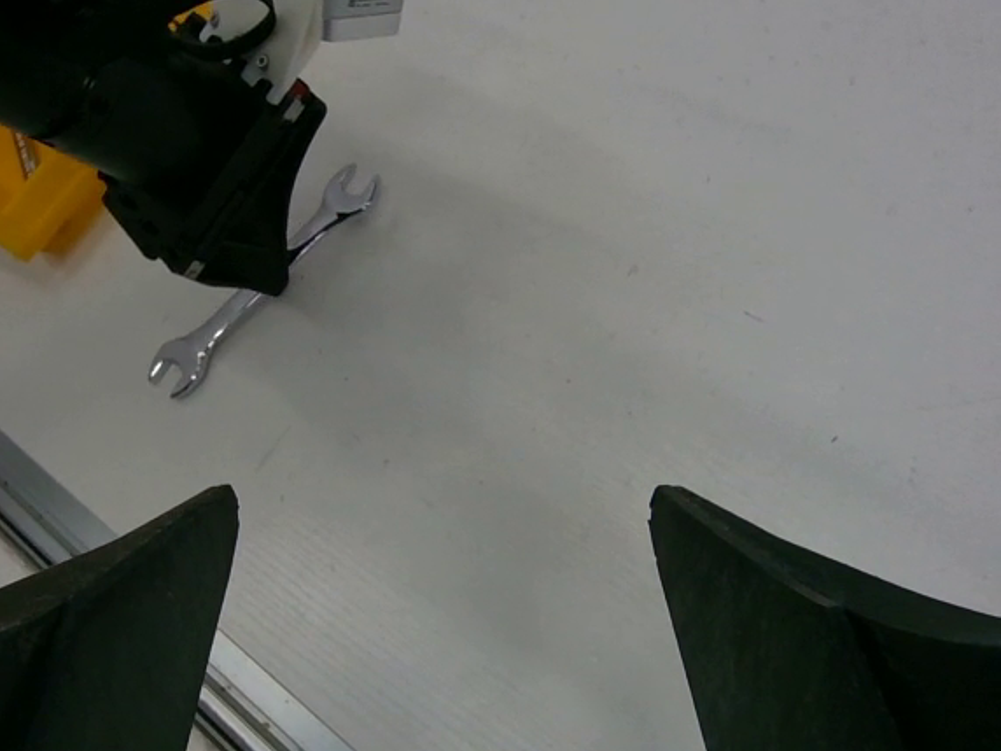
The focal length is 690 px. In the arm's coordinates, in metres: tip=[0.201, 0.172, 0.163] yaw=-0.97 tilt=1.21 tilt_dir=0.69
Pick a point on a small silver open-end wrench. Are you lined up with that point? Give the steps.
Small silver open-end wrench: at (189, 352)
Spot straight below the gripper: (533, 582)
Gap right in the image ~ -0.188 m
Gap up in the image ~ 0.131 m
Image right, in the arm's axes = (cos(yaw), sin(yaw)) = (cos(-0.97), sin(-0.97)) = (0.565, -0.825)
Image up, in the arm's axes = (-sin(yaw), cos(yaw)) = (0.825, 0.565)
Move = gap right * image right + gap up * image up = -0.188 * (0.565, -0.825) + 0.131 * (0.825, 0.565) = (0.002, 0.229) m
New position = tip + move = (0.201, 0.172) + (0.002, 0.229) = (0.203, 0.401) m
Distance to move = sqrt(0.002**2 + 0.229**2) = 0.229 m
Lined up (within 0.02 m)? 0.229 >= 0.02, so no
